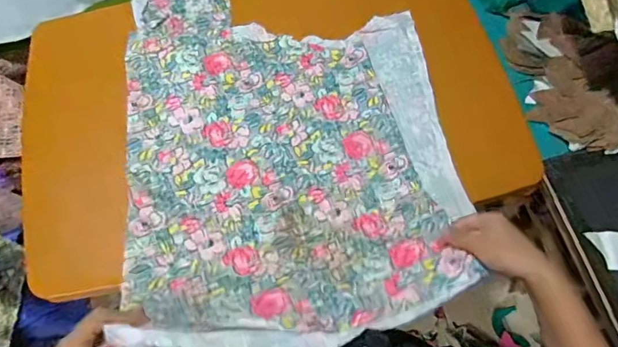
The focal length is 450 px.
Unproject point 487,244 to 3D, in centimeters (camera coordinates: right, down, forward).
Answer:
(18.9, 7.5, 47.9)

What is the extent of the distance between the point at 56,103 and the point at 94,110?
58 millimetres

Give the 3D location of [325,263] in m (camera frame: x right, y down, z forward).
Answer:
(0.021, 0.114, 0.576)

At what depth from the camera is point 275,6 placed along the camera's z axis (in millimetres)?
827

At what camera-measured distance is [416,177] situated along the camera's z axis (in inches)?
25.68

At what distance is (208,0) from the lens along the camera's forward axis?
0.771m

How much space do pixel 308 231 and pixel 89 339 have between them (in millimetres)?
286

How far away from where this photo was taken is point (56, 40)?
2.307ft

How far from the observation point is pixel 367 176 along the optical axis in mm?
650

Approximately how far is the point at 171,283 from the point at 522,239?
1.315ft

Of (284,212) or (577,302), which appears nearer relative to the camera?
(577,302)

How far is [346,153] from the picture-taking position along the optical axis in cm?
66.4

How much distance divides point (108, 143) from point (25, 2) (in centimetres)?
35.5

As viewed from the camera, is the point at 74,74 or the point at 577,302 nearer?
the point at 577,302

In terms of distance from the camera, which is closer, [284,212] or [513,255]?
[513,255]

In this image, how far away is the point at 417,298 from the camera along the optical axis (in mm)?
498

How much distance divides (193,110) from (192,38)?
0.128 m

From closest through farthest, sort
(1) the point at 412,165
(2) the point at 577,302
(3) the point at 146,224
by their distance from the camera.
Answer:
(2) the point at 577,302 → (3) the point at 146,224 → (1) the point at 412,165

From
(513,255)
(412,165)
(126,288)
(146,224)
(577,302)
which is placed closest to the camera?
(577,302)

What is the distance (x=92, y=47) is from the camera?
29.30 inches

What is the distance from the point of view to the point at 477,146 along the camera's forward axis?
0.762 metres

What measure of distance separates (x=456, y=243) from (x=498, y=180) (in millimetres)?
283

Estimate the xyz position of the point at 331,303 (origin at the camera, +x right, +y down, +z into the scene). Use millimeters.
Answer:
(26, 150, 526)
